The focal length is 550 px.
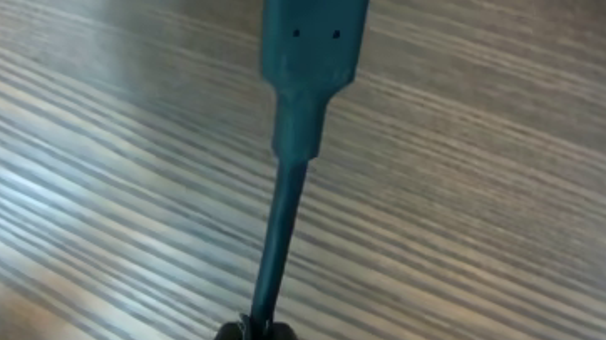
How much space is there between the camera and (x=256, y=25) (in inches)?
7.91

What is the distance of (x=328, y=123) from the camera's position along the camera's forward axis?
204 mm

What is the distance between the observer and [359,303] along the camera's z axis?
21.8 cm

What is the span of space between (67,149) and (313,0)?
0.627 feet

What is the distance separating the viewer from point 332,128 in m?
0.20

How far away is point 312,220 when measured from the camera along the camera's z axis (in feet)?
0.70

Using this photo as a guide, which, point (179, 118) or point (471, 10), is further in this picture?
point (179, 118)

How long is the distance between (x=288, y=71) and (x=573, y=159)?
0.460 feet

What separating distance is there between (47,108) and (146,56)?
0.185 ft

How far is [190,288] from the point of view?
9.29 inches

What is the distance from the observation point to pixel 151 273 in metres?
0.24

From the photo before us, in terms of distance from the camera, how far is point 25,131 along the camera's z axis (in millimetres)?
238

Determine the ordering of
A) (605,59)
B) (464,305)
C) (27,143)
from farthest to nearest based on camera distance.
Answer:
(27,143) > (464,305) > (605,59)

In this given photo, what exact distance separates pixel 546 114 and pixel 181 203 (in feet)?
0.46

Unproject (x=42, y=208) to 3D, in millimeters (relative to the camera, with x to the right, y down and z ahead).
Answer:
(-122, 18, 246)

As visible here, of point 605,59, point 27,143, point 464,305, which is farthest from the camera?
point 27,143

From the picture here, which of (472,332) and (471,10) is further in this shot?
(472,332)

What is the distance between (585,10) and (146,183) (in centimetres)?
17.4

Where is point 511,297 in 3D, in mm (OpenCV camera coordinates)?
(74, 45, 203)

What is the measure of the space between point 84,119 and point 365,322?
14.5 centimetres

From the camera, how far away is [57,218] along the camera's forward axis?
24.5 centimetres

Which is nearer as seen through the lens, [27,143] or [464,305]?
[464,305]

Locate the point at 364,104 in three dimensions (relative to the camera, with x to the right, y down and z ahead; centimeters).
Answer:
(2.2, -2.4, 19.9)
